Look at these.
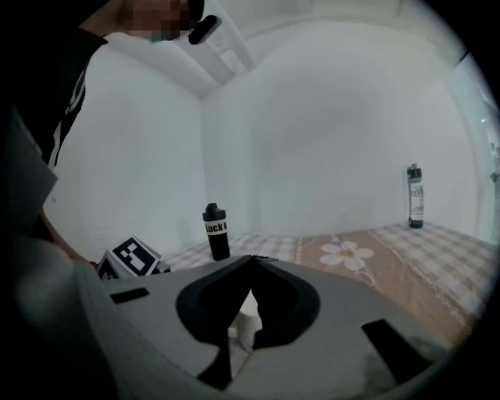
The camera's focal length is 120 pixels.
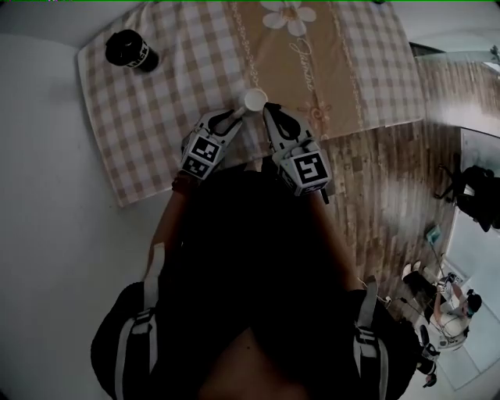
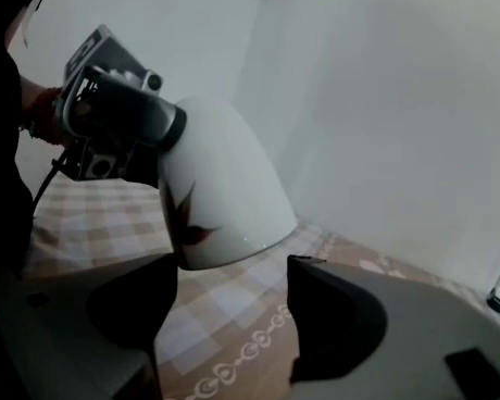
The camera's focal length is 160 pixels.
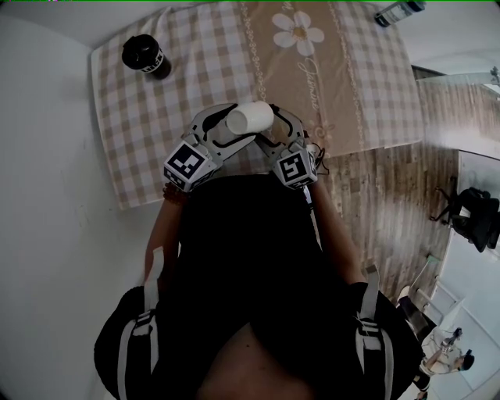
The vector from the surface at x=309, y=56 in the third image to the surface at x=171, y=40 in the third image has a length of 21.1 inches.
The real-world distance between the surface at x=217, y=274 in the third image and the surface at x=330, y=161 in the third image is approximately 18.2 inches.
